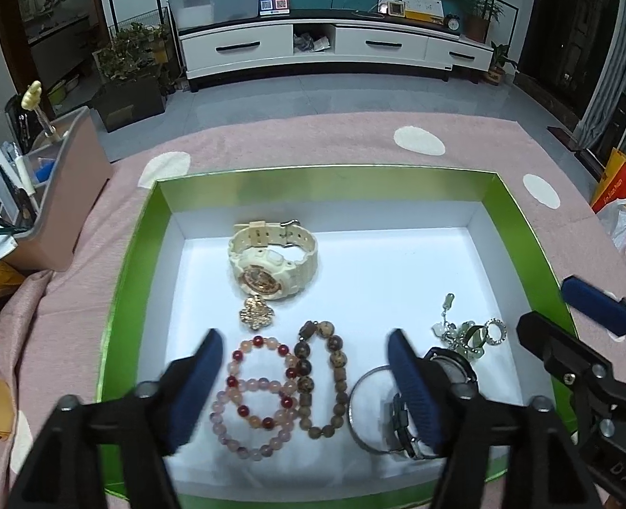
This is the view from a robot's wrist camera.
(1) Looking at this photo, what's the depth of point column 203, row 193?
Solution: 0.204 m.
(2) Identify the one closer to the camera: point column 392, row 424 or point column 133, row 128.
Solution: Point column 392, row 424.
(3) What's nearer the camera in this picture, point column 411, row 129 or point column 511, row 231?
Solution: Point column 511, row 231.
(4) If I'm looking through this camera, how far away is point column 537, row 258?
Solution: 0.164 m.
